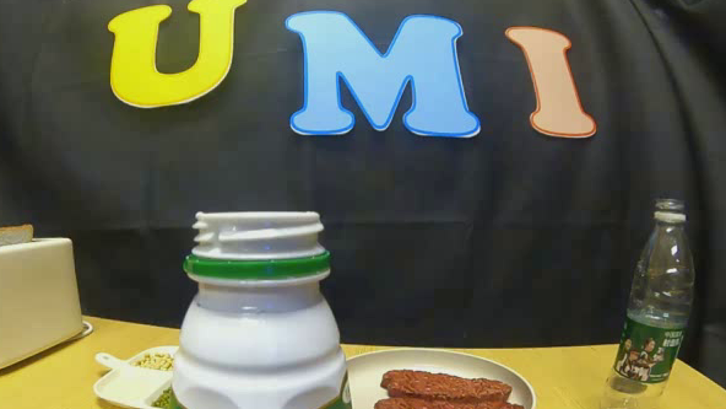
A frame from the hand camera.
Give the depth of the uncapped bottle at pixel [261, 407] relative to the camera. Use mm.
Estimated at 82 mm.
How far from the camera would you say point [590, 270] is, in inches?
Point [590, 270] sits about 28.8 in away.
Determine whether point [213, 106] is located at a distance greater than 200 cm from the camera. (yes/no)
No.
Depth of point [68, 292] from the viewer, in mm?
Its depth is about 466 mm.
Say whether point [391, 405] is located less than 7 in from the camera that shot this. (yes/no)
No.
